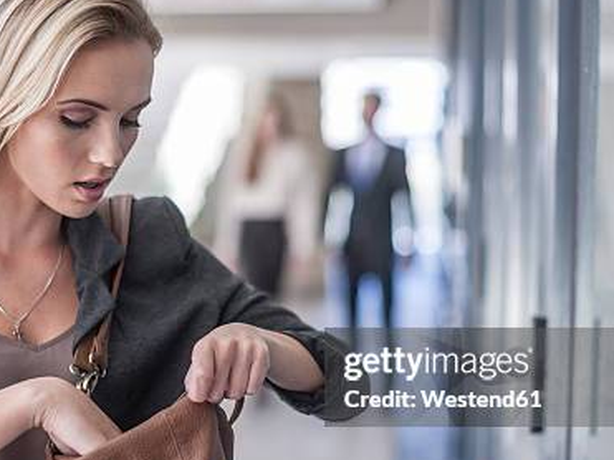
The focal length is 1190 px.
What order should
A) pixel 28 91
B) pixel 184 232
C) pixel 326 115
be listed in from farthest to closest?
pixel 326 115 → pixel 184 232 → pixel 28 91

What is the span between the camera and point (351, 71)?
11.7 m

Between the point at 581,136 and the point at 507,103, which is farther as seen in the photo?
the point at 507,103

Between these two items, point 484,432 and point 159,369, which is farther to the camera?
point 484,432

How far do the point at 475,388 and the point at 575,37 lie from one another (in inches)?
25.5

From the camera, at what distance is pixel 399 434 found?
5.73 meters

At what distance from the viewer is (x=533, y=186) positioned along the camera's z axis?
7.18 feet

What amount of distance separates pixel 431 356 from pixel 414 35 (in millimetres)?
5265

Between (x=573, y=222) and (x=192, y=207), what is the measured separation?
1003 cm

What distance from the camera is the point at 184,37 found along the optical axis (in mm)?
6086

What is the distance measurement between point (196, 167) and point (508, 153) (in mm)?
9077

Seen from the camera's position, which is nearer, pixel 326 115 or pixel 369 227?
pixel 369 227

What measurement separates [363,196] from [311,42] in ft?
3.44

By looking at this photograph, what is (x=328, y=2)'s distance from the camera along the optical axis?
6.12 m

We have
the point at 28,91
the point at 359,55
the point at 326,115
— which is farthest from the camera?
the point at 326,115

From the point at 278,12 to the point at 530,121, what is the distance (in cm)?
396

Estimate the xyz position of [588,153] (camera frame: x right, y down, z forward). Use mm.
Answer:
(353, -97, 1531)

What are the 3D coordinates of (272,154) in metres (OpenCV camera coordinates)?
(-0.15, -0.33, 5.29)

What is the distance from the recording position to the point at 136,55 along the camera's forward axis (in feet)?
3.20

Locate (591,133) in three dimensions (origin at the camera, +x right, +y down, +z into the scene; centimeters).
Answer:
(35, -12, 149)

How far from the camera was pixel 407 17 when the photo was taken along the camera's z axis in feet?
20.4

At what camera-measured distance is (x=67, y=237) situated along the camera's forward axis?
3.67ft

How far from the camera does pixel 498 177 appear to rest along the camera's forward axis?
3.06 metres
